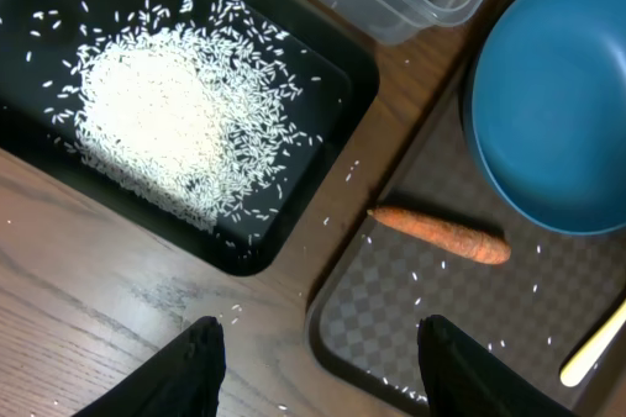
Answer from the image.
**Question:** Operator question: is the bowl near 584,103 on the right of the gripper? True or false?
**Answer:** true

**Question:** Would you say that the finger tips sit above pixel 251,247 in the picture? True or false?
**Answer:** False.

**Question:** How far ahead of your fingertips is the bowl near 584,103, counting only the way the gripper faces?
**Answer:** The forward distance from the fingertips along the gripper's axis to the bowl near 584,103 is 28.7 cm.

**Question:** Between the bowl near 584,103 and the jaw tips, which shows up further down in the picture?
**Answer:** The jaw tips are further down in the picture.

